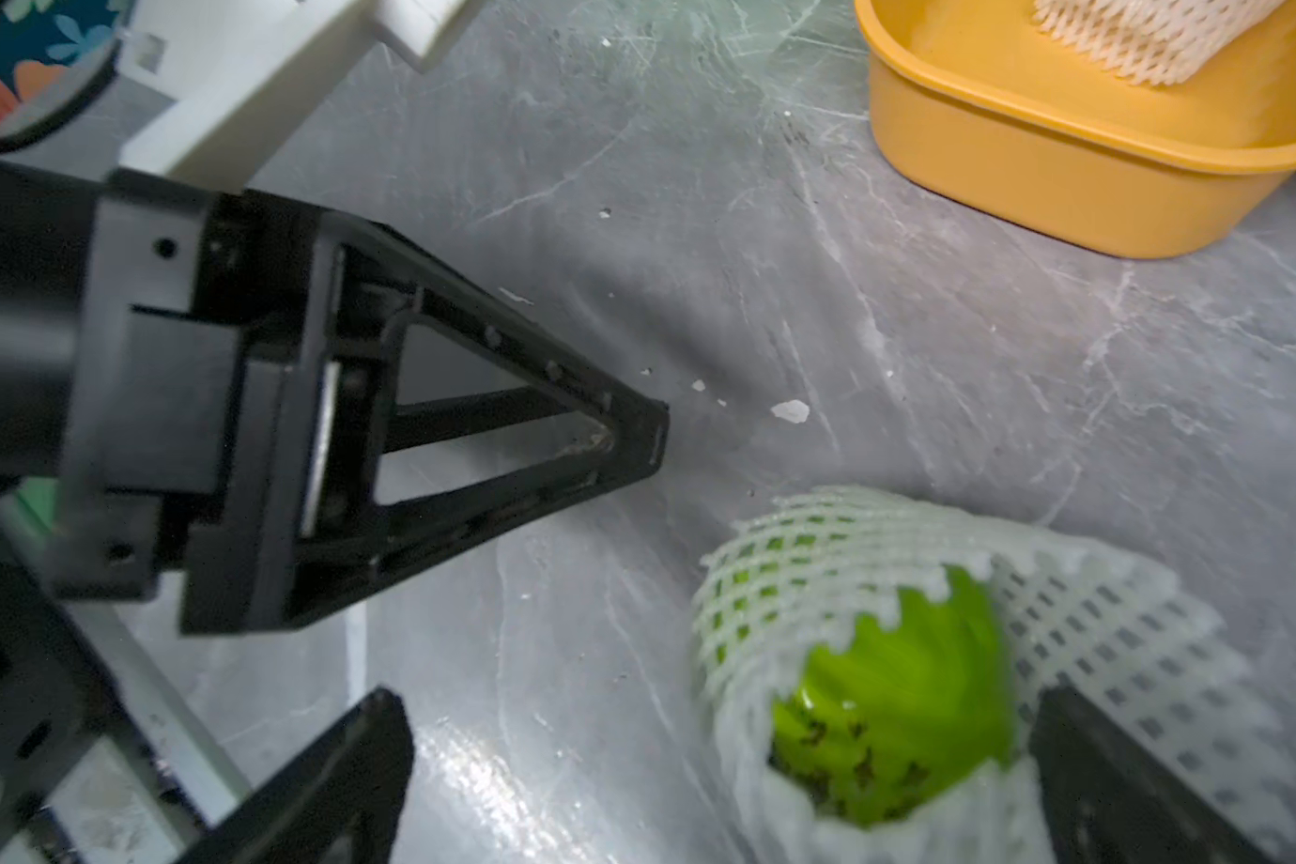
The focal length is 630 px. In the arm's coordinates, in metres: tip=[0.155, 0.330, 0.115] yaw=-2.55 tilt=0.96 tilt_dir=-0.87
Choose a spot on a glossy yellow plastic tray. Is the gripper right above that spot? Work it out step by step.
Glossy yellow plastic tray: pixel (1135, 172)
Spot straight below the gripper: (759, 725)
Error right in the image ≈ 0.123 m
Error up in the image ≈ 0.140 m
Image right, in the arm's axes = (cos(yaw), sin(yaw)) = (cos(-2.55), sin(-2.55)) = (-0.830, -0.558)
Image up, in the arm's axes = (-sin(yaw), cos(yaw)) = (0.558, -0.830)
Move = error right × image right + error up × image up = 0.123 × (-0.830, -0.558) + 0.140 × (0.558, -0.830) = (-0.024, -0.185) m
Goal = tip + move = (0.155, 0.330) + (-0.024, -0.185) = (0.131, 0.145) m
Length of the move = √((-0.024)² + (-0.185)²) = 0.187 m
Lined up (within 0.02 m)? 0.187 ≥ 0.02, so no
